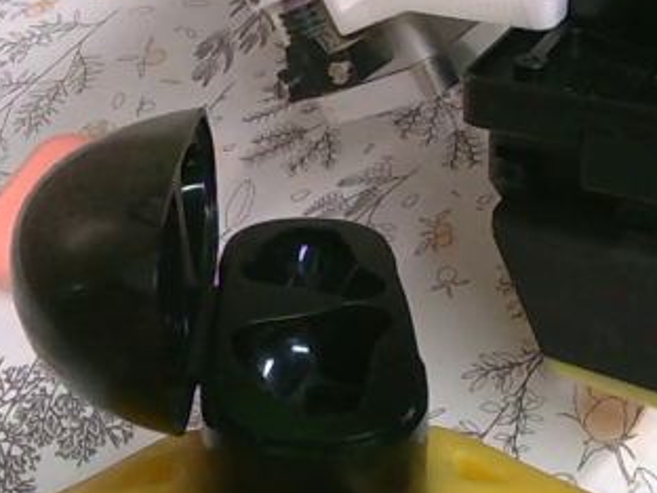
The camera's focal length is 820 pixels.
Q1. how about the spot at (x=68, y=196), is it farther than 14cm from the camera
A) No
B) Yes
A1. A

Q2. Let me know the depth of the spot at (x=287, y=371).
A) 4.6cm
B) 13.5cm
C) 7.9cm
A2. C

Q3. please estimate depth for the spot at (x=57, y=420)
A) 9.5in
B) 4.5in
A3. A

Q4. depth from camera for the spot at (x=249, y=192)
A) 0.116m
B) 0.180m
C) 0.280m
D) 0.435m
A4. C

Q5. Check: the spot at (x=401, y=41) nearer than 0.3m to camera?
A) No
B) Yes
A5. B

